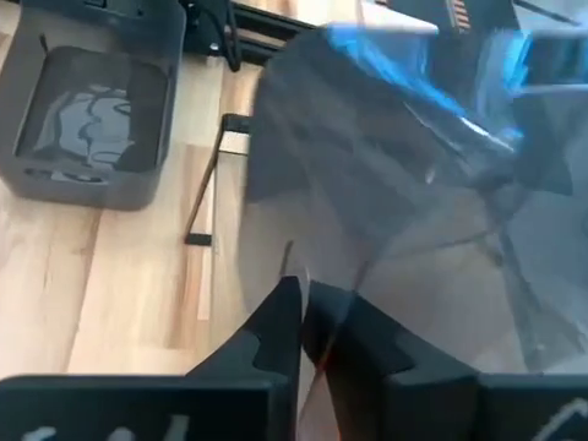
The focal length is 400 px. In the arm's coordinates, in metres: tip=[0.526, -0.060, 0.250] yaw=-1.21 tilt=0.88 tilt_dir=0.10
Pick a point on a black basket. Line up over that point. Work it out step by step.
Black basket: at (70, 132)
Where the gripper would land: (195, 382)
Offset right in the image ≈ -0.141 m
Offset up in the image ≈ 0.217 m
Image right, in the arm's axes = (cos(yaw), sin(yaw)) = (cos(-1.21), sin(-1.21)) = (0.353, -0.936)
Image up, in the arm's axes = (-sin(yaw), cos(yaw)) = (0.936, 0.353)
Move = offset right * image right + offset up * image up = -0.141 * (0.353, -0.936) + 0.217 * (0.936, 0.353) = (0.153, 0.209) m
New position = tip + move = (0.526, -0.060) + (0.153, 0.209) = (0.679, 0.149) m
Distance to move = sqrt(0.153^2 + 0.209^2) = 0.259 m
Already lined up (within 0.02 m)? 0.259 >= 0.02, so no
